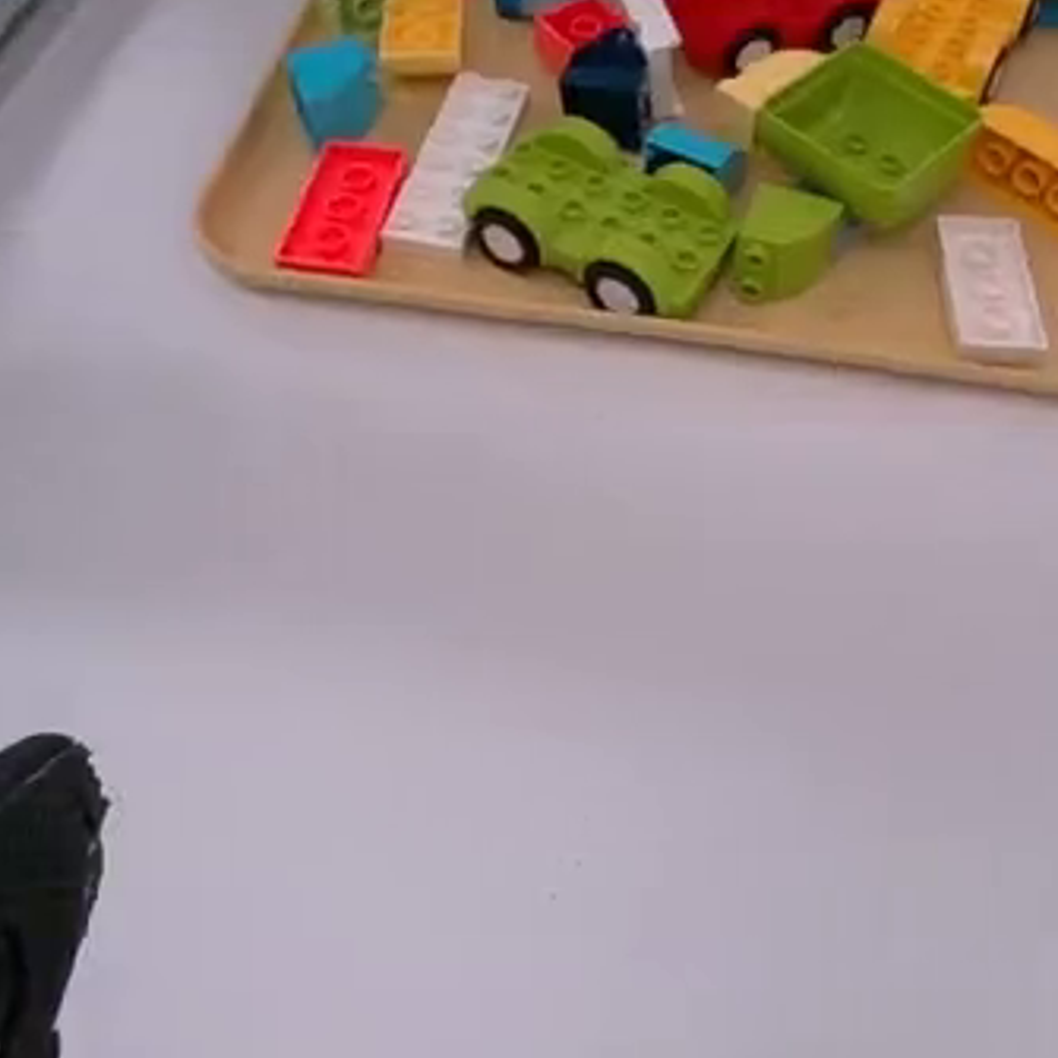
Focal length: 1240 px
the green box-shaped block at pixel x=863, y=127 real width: 7 centimeters
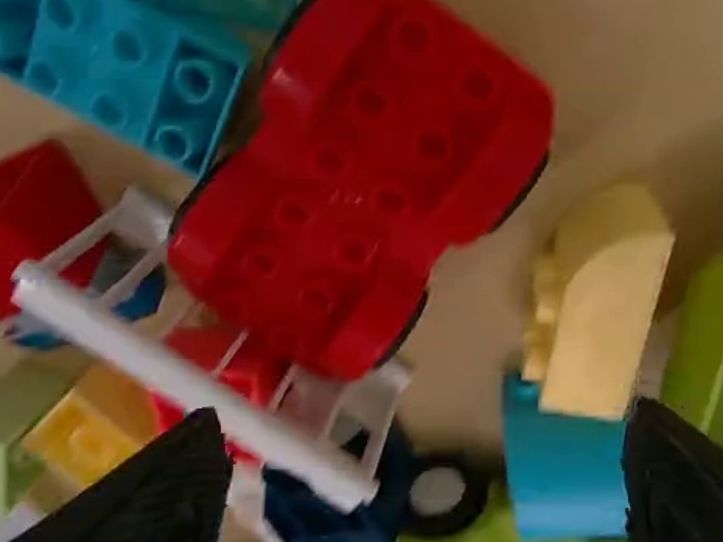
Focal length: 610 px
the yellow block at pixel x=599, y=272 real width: 3 centimeters
